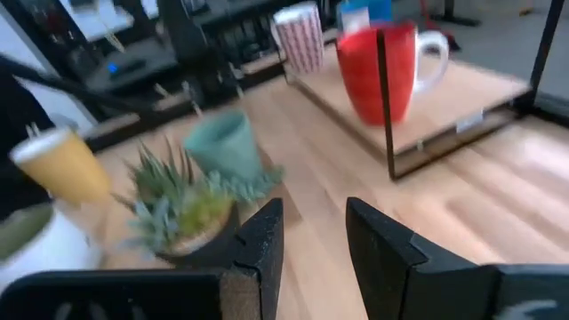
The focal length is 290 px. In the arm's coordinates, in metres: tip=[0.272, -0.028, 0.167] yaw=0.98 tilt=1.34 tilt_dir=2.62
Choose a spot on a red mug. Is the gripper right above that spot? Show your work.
Red mug: at (407, 44)
Spot straight below the gripper: below the image
Error right in the image ≈ 0.107 m
Error up in the image ≈ 0.227 m
Image right, in the arm's axes = (cos(yaw), sin(yaw)) = (cos(0.98), sin(0.98)) = (0.557, 0.830)
Image up, in the arm's axes = (-sin(yaw), cos(yaw)) = (-0.830, 0.557)
Move = error right × image right + error up × image up = 0.107 × (0.557, 0.830) + 0.227 × (-0.830, 0.557) = (-0.129, 0.215) m
Goal = tip + move = (0.272, -0.028) + (-0.129, 0.215) = (0.143, 0.187) m
Length of the move = √((-0.129)² + 0.215²) = 0.251 m
Lined up (within 0.02 m)? 0.251 ≥ 0.02, so no
